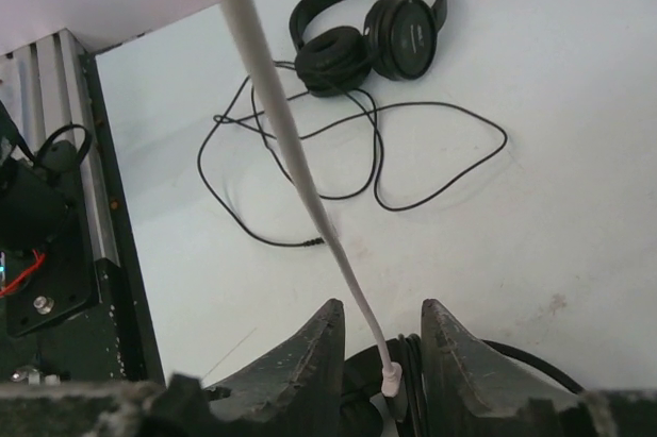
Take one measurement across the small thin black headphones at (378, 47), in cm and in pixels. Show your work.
Actual size ≈ 12.9 cm
Opposite edges: (296, 47), (436, 47)
Size in pixels = 436 − 296 = 140 px
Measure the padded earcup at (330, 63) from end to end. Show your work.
Actual size ≈ 6.3 cm
Opposite edges: (298, 75), (365, 51)
Size in pixels = √((365 − 298)² + (75 − 51)²) = 71 px
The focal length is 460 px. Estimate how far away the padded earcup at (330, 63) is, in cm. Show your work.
Depth = focal length × actual size / size in pixels = 460 × 6.3 / 71 = 40.8 cm
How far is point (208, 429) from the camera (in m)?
0.04
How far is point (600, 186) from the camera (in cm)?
34.2
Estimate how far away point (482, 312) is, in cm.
31.2
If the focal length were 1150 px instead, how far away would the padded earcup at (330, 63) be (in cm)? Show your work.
Depth = focal length × actual size / size in pixels = 1150 × 6.3 / 71 = 102.0 cm
